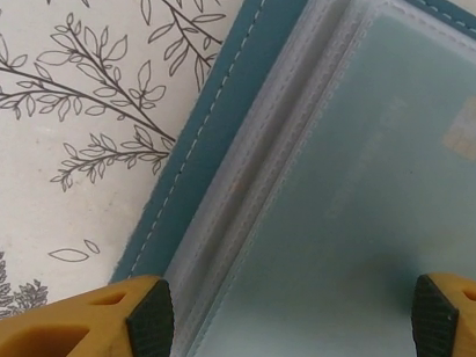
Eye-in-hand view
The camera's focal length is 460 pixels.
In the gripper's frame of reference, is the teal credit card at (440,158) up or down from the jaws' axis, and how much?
up: 0.024 m
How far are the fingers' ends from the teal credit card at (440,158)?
0.042 m
